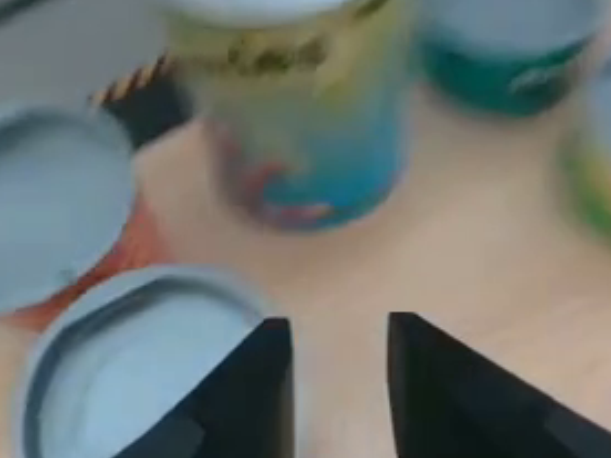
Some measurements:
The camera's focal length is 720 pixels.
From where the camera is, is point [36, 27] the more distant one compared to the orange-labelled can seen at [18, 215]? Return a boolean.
true
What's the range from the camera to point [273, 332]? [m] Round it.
about 0.10 m
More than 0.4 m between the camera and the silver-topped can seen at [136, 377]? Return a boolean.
false
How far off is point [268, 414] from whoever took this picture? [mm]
about 73 mm
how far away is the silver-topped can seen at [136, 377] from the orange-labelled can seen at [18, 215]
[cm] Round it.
about 6 cm
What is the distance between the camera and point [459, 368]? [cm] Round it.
about 9 cm
